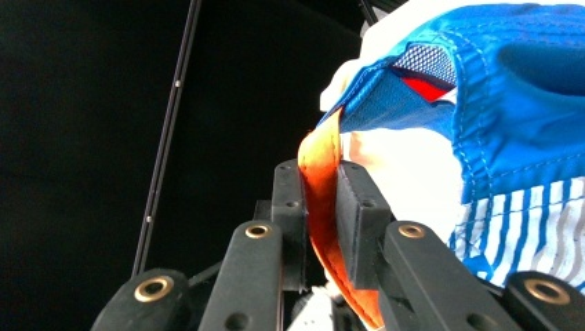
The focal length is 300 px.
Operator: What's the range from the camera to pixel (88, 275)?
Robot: 1.08 m
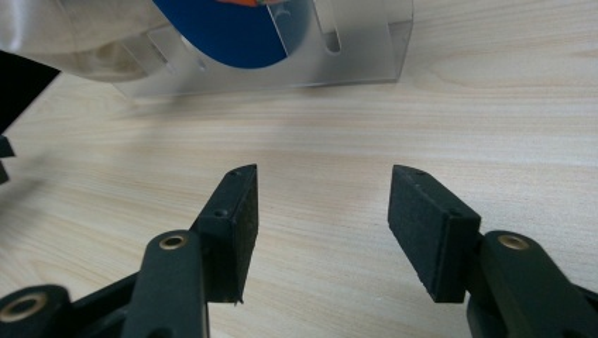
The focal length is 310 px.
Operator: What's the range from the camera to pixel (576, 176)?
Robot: 0.13 m
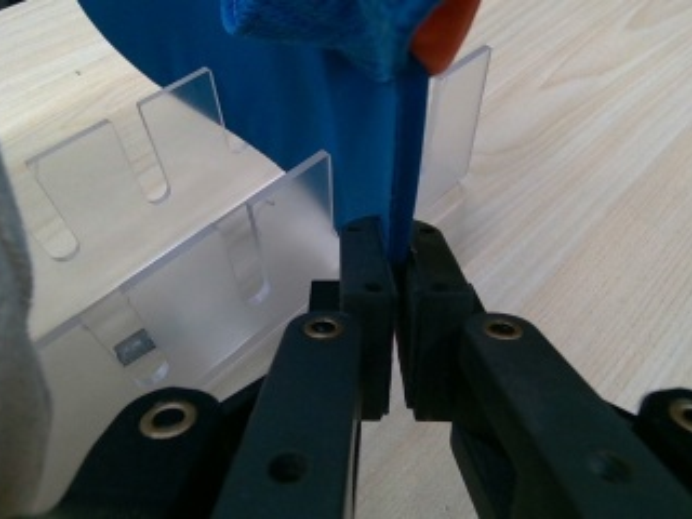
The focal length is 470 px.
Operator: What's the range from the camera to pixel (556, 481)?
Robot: 0.05 m
